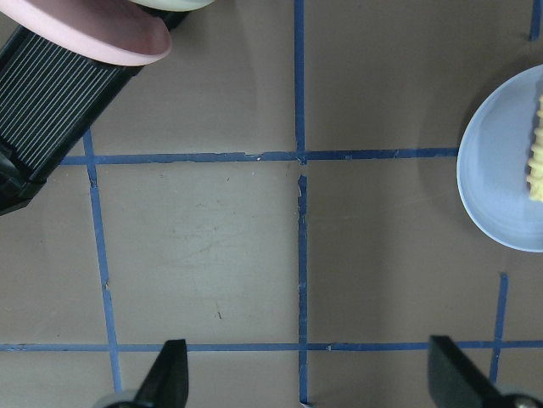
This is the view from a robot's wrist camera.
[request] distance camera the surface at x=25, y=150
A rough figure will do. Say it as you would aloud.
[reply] Forty-three centimetres.
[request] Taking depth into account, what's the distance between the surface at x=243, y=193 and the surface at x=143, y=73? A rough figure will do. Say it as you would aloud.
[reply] Seventeen centimetres.
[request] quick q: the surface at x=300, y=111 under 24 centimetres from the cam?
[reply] No.
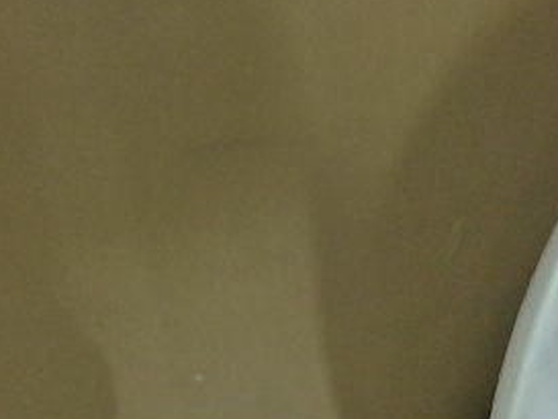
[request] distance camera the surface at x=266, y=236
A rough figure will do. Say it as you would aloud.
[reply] Seventeen centimetres.
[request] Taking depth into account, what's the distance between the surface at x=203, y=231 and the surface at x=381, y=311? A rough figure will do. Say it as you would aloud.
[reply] Four centimetres.
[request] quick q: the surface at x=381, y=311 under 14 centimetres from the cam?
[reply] No.
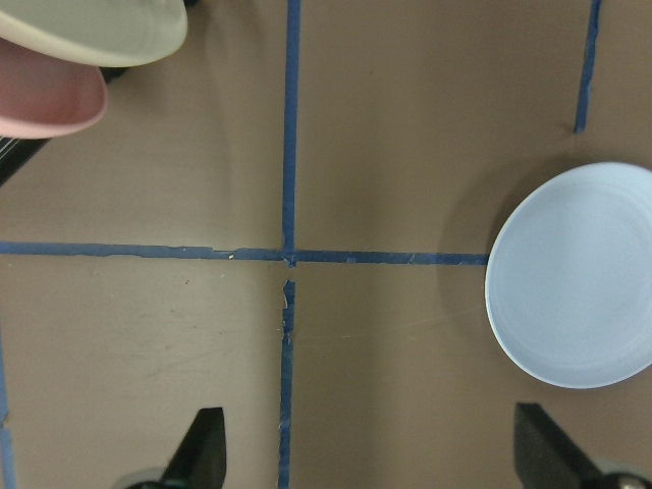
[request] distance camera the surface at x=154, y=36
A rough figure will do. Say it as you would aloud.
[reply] Twenty-seven centimetres.
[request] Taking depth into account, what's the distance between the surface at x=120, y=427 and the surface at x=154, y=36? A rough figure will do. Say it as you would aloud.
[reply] Thirty-three centimetres.
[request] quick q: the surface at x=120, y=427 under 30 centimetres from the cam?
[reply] No.
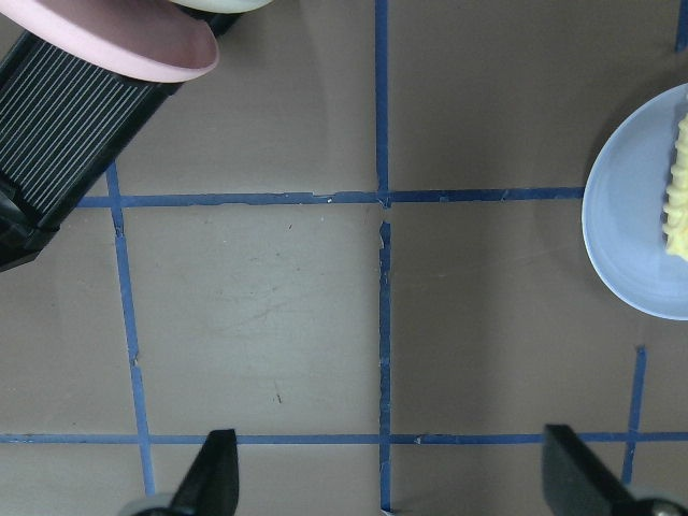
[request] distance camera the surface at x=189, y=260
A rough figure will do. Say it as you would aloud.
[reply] Forty-six centimetres.
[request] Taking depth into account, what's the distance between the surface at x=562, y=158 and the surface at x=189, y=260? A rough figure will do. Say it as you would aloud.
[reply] Thirty-four centimetres.
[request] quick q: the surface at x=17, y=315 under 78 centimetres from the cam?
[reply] Yes.
